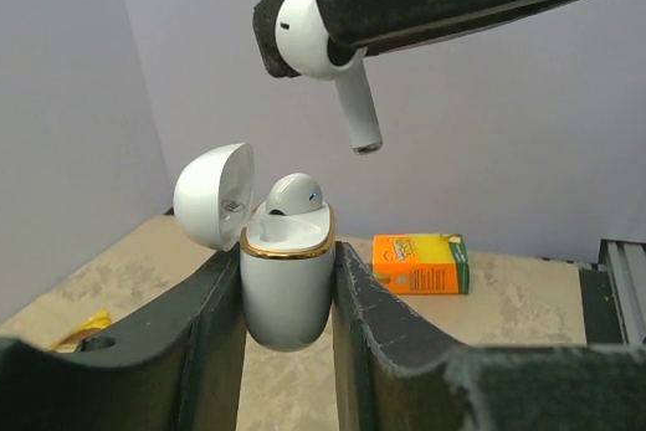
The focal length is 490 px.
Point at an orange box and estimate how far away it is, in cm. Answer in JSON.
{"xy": [415, 263], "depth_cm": 58.8}
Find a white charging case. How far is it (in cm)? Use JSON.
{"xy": [285, 304], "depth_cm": 11.2}
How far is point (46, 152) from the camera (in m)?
0.692
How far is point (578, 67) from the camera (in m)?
0.579
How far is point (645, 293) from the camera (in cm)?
55.2
